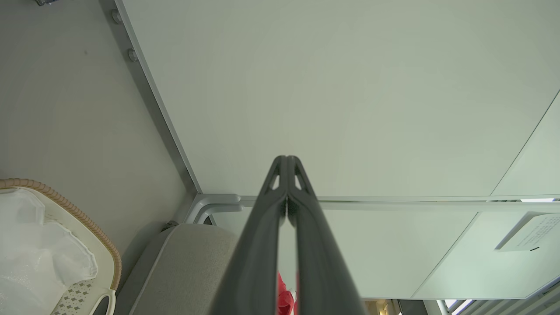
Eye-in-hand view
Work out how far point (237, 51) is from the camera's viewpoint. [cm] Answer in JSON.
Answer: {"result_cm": 54.1}
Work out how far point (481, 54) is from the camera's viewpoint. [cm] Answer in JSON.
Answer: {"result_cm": 48.5}
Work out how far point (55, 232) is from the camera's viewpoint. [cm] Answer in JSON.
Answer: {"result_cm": 33.9}
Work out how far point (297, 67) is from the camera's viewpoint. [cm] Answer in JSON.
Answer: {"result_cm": 55.4}
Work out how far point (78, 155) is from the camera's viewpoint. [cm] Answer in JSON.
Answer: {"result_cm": 46.6}
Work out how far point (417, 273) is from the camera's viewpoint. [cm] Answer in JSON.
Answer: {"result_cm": 114.5}
